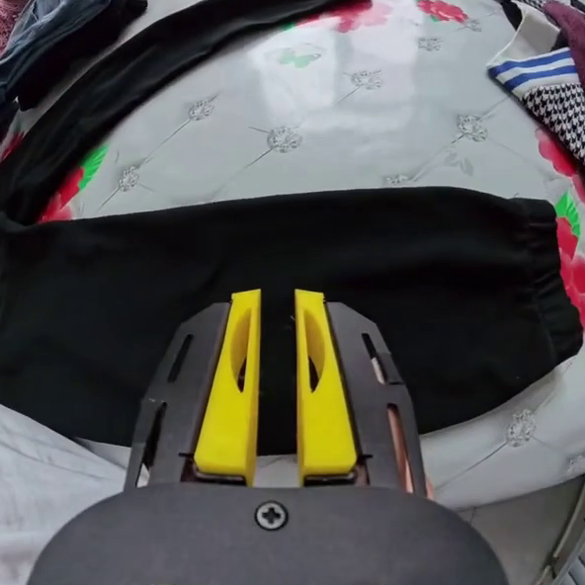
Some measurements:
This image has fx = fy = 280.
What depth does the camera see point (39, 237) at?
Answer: 28.4 centimetres
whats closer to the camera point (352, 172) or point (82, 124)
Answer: point (352, 172)
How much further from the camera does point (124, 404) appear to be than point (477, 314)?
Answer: 3.7 centimetres
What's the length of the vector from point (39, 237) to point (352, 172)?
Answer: 41.5 centimetres
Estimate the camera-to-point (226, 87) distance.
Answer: 28.5 centimetres
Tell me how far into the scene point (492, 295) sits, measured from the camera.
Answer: 20.8 centimetres
